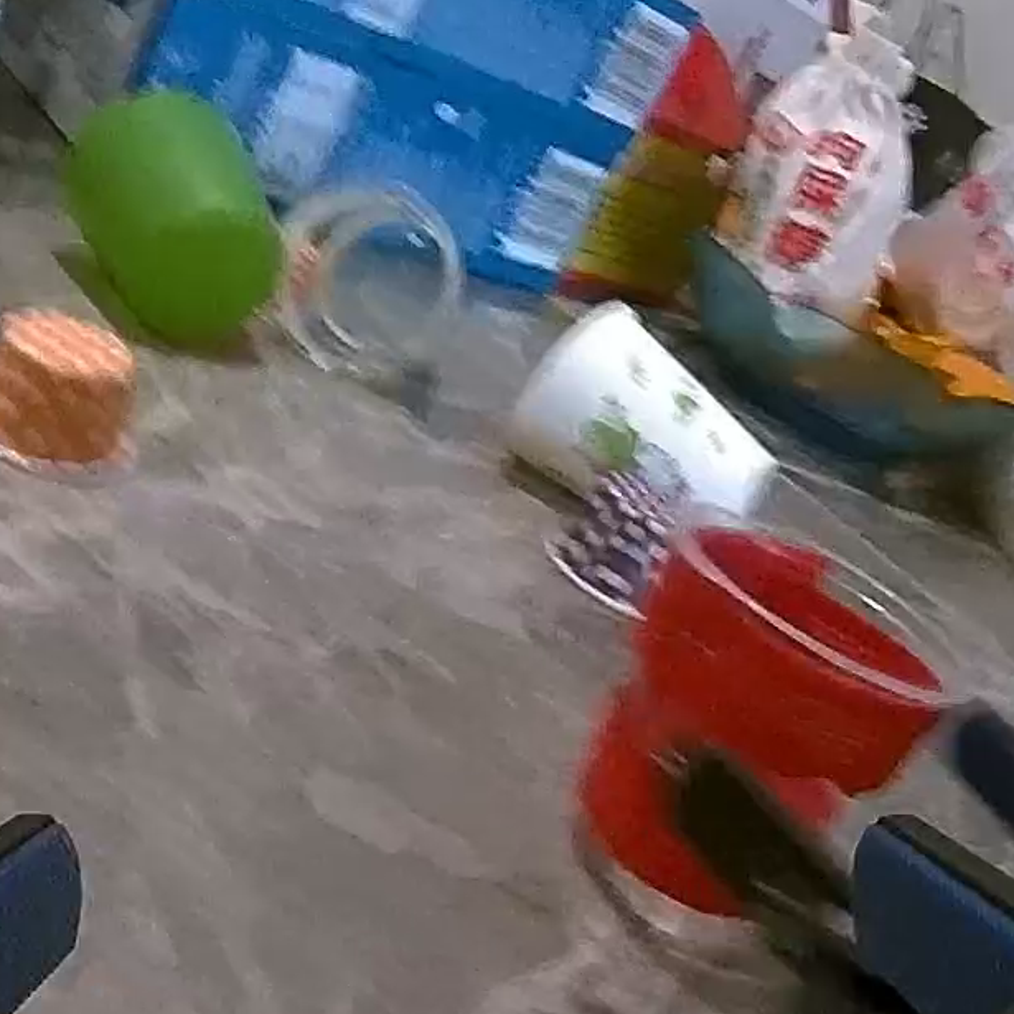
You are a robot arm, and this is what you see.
Estimate the green cup seen at (155, 183)'s real width, not how big it looks in the image. Measure in mm. No need to be exact. Format: JSON
Answer: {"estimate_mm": 64}
Who is nearer to the camera, the orange dotted cup seen at (46, 399) or the green cup seen at (155, 183)? Format: JSON
Answer: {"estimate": "orange dotted cup"}
Work out how far the white paper cup seen at (605, 399) is from the green cup seen at (155, 183). Measure in mm. No need to be exact. Format: JSON
Answer: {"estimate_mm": 174}
